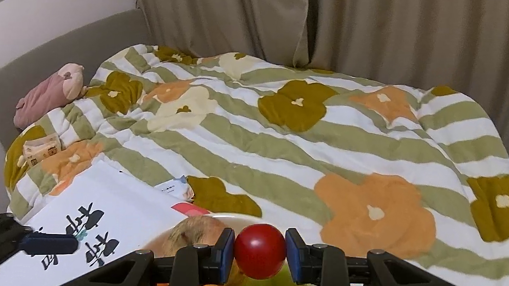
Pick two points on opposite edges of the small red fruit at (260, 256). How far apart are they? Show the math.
Physical size ≈ 3.0 cm
Endpoints: (260, 223), (260, 279)
Size in the image = 279 − 223 = 56 px
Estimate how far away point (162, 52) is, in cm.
132.1
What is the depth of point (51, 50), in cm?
91.3
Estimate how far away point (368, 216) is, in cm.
50.6
